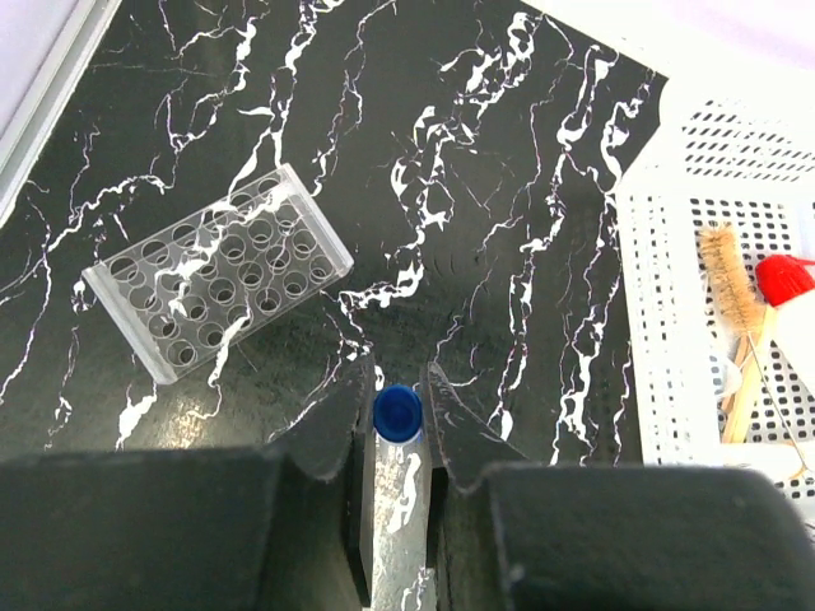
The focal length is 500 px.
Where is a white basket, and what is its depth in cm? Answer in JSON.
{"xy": [729, 155], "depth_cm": 39.0}
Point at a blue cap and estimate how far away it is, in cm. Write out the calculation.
Position in the image: (397, 406)
Opposite edges: (397, 385), (397, 442)
Size in the image = 442 - 385 = 57 px
Physical size ≈ 1.4 cm
Distance = focal length · physical size / size in the image = 500 · 1.4 / 57 = 12.3 cm
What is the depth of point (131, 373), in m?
0.299
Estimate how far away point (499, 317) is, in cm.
36.5
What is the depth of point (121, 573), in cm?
2.9
